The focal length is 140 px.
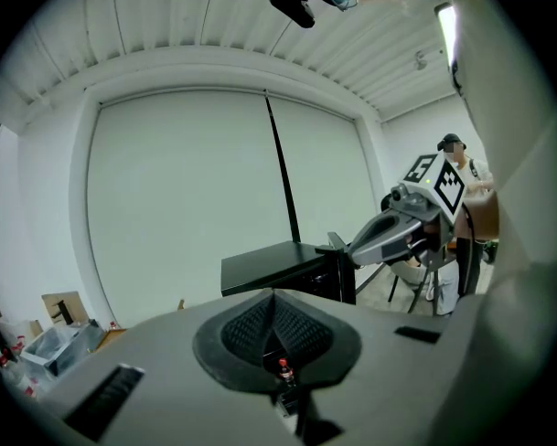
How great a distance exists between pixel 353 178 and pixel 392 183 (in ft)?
4.079

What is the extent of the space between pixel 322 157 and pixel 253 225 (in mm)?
1205

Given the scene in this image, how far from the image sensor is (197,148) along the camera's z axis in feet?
3.131

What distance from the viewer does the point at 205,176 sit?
99.0 cm

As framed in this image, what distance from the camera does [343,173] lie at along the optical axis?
70.02 inches

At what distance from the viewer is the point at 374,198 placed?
218.6 centimetres

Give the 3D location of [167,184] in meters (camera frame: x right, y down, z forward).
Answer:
(-0.833, -0.294, 0.849)

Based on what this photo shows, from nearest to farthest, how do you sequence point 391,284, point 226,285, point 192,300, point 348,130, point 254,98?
point 226,285 < point 192,300 < point 254,98 < point 391,284 < point 348,130

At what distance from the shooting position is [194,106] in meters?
0.920

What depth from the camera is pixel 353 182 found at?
6.183ft

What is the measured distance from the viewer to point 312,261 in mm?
431

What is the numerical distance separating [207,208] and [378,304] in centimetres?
204.8

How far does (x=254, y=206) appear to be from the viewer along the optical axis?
1186 millimetres

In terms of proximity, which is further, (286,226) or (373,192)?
(373,192)

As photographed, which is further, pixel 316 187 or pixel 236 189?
pixel 316 187

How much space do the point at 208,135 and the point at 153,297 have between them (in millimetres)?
1398

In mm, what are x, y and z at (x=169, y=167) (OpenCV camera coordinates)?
(-838, -430, 852)

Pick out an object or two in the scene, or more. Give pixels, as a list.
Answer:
- bottle [283, 371]
